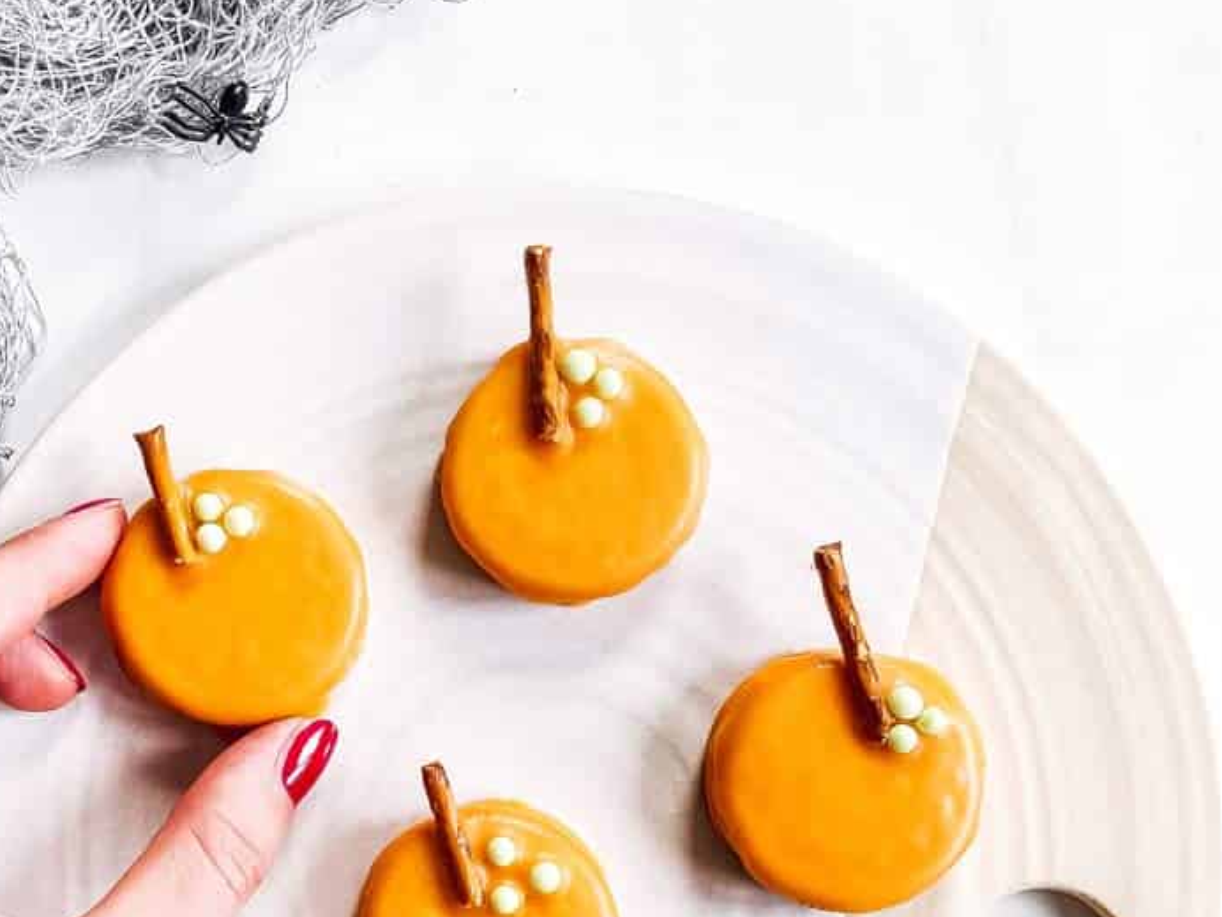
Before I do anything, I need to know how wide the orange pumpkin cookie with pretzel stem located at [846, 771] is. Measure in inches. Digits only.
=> 2.0
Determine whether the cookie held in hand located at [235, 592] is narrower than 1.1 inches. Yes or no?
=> No
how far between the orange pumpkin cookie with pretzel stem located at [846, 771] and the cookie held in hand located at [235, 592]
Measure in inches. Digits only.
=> 4.5
